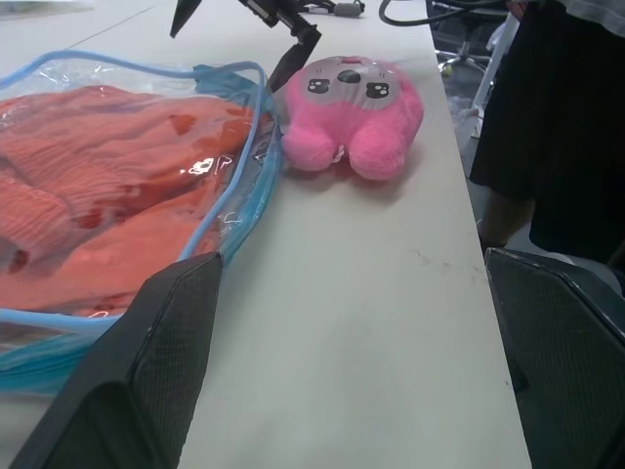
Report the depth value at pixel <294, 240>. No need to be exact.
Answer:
Somewhere near 8 inches.
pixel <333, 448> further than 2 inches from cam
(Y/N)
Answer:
Y
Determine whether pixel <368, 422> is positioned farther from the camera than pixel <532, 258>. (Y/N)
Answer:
Y
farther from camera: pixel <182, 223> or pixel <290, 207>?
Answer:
I think pixel <290, 207>.
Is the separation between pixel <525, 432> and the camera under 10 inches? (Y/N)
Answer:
Y
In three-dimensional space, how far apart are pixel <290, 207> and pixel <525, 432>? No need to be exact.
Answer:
Looks like 6 inches.
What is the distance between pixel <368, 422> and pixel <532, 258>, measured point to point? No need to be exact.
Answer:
That's roughly 3 inches.
